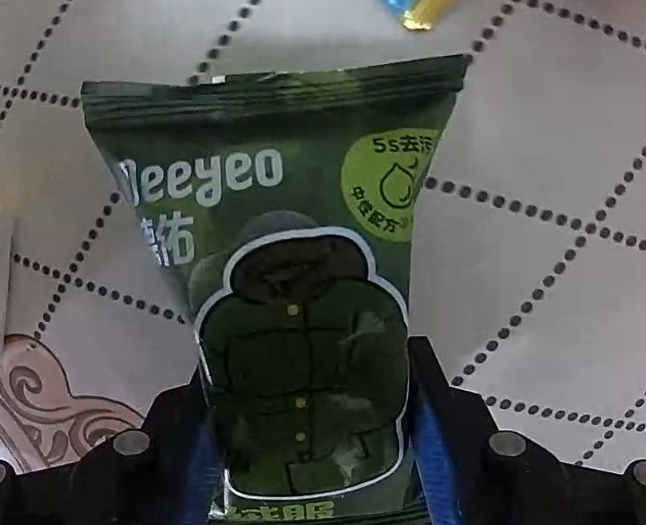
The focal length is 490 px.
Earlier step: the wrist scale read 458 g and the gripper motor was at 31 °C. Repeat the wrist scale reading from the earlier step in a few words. It read 458 g.
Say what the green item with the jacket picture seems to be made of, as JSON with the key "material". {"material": "plastic film"}
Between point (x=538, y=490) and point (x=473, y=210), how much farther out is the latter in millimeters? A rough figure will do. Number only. 70
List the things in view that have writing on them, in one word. Packet
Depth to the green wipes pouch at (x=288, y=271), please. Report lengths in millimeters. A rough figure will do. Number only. 85
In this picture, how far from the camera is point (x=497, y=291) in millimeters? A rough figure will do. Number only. 139
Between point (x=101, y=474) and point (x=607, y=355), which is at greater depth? point (x=607, y=355)
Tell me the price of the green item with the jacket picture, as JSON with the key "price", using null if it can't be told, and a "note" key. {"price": null, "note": "The price can't be told from the photo."}
